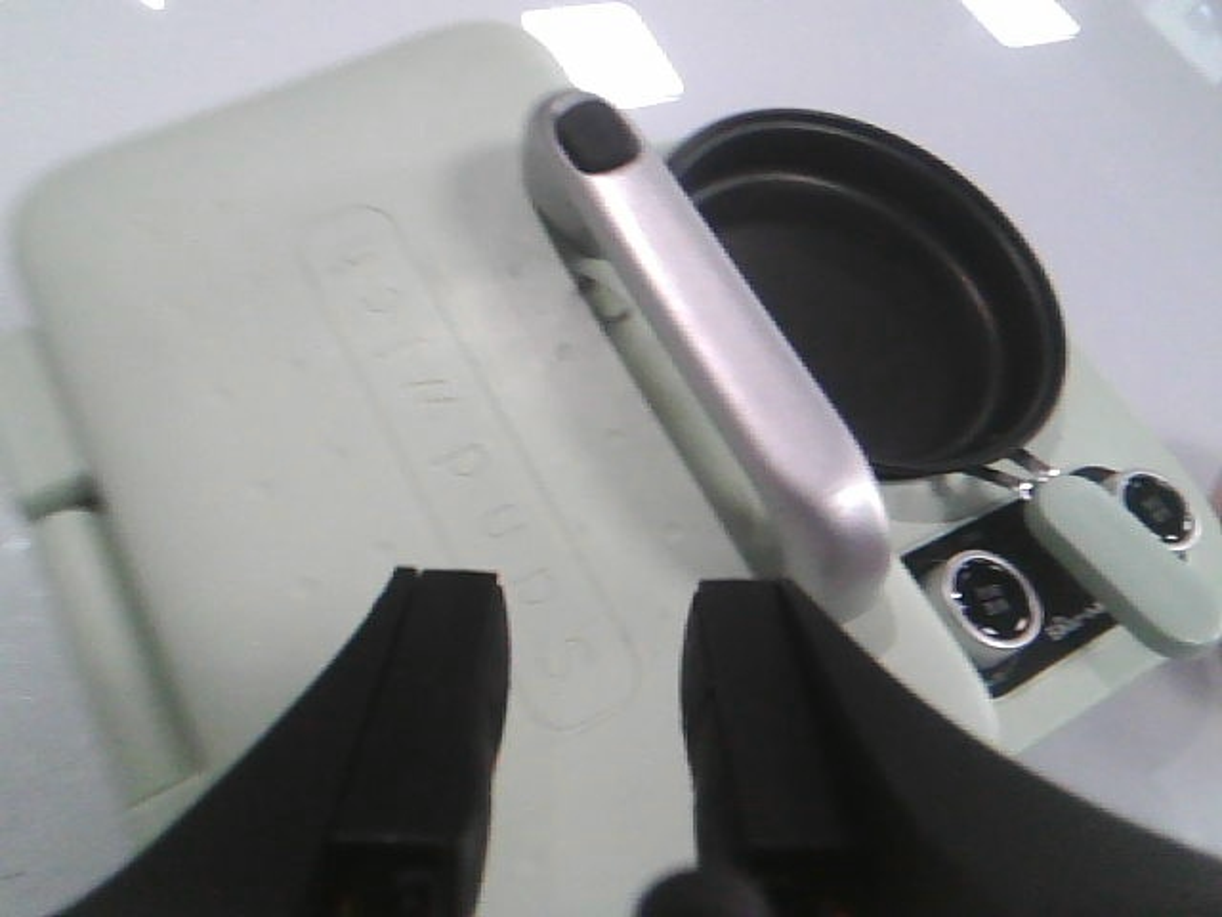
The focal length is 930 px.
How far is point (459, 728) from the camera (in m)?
0.084
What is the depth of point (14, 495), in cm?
24.4
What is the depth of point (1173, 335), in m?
0.501
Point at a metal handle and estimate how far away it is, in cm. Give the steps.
Location: (600, 186)
Edge pixels: (544, 100), (877, 590)
Apparent size = √((877 - 544)² + (590 - 100)²) = 592 px
Actual size ≈ 14.4 cm
Distance = focal length × actual size / apparent size = 930 × 14.4 / 592 = 22.6 cm
